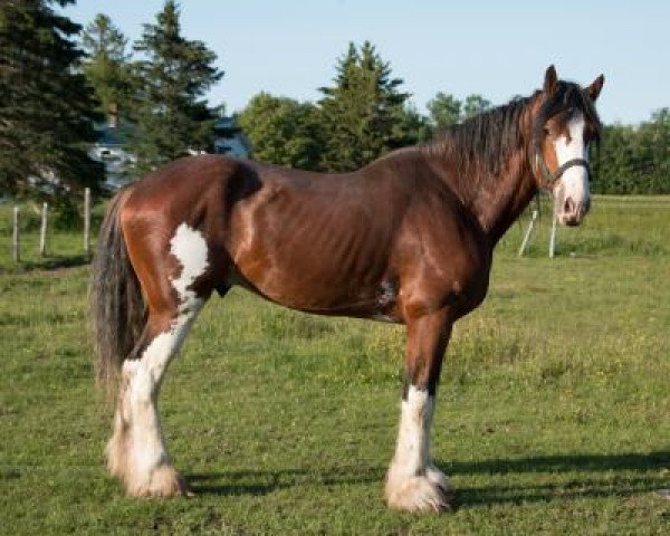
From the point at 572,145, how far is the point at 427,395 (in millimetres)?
1624

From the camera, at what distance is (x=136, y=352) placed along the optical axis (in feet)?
15.3

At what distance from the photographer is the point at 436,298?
4.47 metres

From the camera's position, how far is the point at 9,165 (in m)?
23.2

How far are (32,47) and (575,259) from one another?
56.3 feet

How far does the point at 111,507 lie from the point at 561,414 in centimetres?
393

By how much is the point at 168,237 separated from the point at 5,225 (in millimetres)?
22354

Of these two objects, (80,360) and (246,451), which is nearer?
(246,451)

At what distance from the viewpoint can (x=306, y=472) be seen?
17.2 feet

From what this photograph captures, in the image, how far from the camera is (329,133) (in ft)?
140

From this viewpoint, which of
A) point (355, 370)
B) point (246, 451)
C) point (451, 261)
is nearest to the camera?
point (451, 261)

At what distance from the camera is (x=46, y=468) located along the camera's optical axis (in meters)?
5.16

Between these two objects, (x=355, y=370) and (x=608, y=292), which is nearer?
(x=355, y=370)

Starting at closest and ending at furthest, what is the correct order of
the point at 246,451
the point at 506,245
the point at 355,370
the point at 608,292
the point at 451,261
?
the point at 451,261, the point at 246,451, the point at 355,370, the point at 608,292, the point at 506,245

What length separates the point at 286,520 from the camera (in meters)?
4.38

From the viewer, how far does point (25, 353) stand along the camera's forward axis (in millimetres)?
8430

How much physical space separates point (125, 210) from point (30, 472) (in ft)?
5.96

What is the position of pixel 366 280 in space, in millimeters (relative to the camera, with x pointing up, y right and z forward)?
(-75, 185, 4594)

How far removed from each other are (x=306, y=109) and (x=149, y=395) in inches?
2035

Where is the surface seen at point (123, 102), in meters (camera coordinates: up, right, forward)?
(7.07, -9.02, 33.69)

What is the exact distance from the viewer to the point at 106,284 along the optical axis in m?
4.89

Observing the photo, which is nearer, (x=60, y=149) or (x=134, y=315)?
(x=134, y=315)

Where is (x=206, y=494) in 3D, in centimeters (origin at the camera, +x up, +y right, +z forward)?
(-137, -78, 477)
